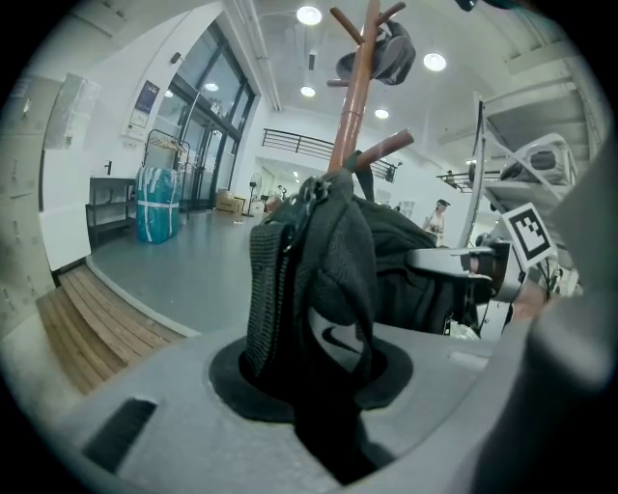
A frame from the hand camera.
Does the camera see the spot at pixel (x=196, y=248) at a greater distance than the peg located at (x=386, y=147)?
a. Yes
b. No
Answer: a. Yes
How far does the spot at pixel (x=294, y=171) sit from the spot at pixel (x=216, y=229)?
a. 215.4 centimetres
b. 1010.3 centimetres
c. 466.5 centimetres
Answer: c. 466.5 centimetres
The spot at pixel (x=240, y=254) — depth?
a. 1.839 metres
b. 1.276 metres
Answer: a. 1.839 metres
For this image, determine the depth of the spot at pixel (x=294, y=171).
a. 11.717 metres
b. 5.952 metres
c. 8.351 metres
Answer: b. 5.952 metres
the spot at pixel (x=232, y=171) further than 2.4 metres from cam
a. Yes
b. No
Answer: a. Yes
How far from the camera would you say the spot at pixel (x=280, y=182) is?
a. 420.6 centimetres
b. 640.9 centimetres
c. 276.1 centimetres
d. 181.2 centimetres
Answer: b. 640.9 centimetres
